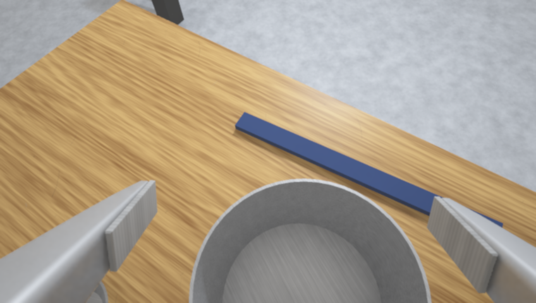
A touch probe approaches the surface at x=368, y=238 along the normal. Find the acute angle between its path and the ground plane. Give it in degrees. 7 deg.
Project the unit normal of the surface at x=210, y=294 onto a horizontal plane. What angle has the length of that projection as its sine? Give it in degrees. 83 deg.
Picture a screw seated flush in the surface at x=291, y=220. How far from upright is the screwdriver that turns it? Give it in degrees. 78 deg.
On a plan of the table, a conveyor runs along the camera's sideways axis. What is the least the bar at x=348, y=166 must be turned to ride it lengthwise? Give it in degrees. 29 deg.
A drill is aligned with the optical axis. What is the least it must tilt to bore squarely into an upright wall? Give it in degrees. 60 deg.
